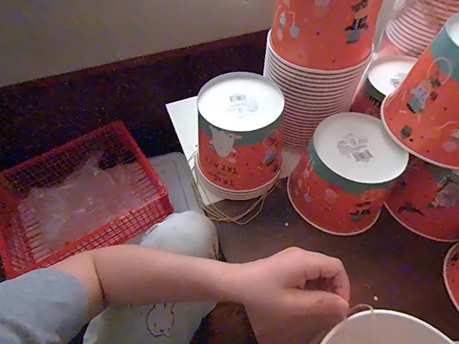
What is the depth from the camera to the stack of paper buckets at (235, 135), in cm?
47.1
